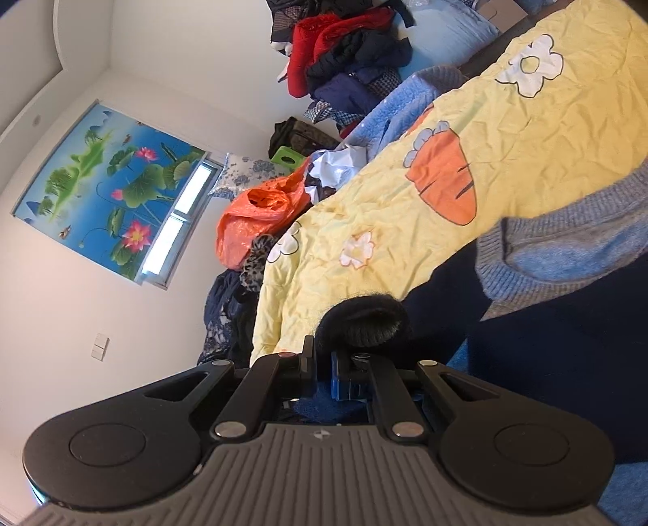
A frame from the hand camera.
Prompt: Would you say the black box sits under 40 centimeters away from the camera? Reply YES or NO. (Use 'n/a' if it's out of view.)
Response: n/a

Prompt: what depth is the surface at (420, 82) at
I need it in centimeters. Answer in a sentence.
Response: From the lens, the surface at (420, 82) is about 49.5 centimeters away.

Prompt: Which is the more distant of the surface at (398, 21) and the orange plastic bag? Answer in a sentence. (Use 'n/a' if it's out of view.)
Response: Measured from the camera, the farther of the surface at (398, 21) and the orange plastic bag is the surface at (398, 21).

